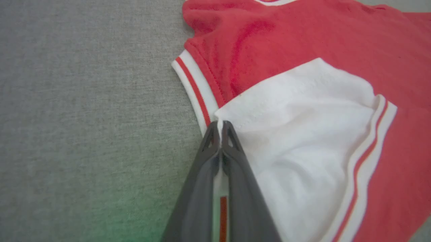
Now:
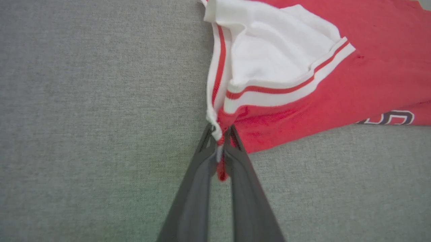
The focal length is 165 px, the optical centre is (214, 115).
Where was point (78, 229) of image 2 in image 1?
out of view
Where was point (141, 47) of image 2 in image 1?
[85, 175]
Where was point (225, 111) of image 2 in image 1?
moved
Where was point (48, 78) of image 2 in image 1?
out of view
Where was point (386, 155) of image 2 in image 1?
out of view
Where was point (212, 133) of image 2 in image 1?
moved
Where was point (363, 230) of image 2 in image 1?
out of view
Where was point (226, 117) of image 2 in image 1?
moved
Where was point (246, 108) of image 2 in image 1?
moved
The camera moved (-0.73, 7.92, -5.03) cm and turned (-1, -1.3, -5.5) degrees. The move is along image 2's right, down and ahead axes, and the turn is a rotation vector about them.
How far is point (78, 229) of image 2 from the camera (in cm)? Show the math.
Match in image 1: out of view, so can't triangulate
Depth by eye ~ 9.5 cm
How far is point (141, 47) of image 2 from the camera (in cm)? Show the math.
Match in image 1: (85, 175)
Lens distortion: too large to triangulate
Depth by eye ~ 13.4 cm
